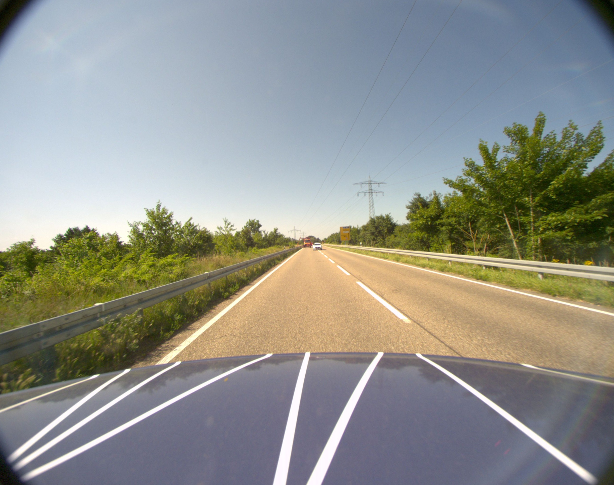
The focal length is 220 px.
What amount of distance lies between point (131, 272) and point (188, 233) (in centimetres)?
1207

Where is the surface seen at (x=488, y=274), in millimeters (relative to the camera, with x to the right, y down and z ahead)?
(6660, 1087, 7986)

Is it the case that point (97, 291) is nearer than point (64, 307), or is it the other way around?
point (64, 307)

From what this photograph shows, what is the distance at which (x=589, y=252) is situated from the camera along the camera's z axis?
11.1 meters

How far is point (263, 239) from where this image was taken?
45.9 m

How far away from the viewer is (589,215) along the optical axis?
10414 mm

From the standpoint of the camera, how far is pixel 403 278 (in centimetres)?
934

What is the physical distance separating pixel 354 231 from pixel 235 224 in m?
44.9

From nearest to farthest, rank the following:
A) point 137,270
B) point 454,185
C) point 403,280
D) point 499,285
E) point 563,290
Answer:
1. point 563,290
2. point 499,285
3. point 403,280
4. point 137,270
5. point 454,185

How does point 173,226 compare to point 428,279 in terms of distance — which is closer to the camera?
point 428,279

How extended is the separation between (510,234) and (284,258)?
17219 millimetres

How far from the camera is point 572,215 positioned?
10703 mm

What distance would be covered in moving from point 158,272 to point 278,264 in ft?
25.8

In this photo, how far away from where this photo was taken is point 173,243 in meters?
15.0

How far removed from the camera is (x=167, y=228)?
1543 cm

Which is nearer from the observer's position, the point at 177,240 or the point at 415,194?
the point at 177,240

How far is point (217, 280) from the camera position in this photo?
6.99 metres

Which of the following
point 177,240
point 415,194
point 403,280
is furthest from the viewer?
point 415,194

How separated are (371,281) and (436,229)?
17033 millimetres

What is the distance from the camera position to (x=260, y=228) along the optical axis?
67.0 meters

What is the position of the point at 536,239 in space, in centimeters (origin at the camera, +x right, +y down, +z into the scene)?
(1284, -29, 1214)

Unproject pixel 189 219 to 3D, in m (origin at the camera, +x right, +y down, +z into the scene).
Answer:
(-10.55, -2.25, 19.11)

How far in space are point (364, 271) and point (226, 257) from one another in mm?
13389
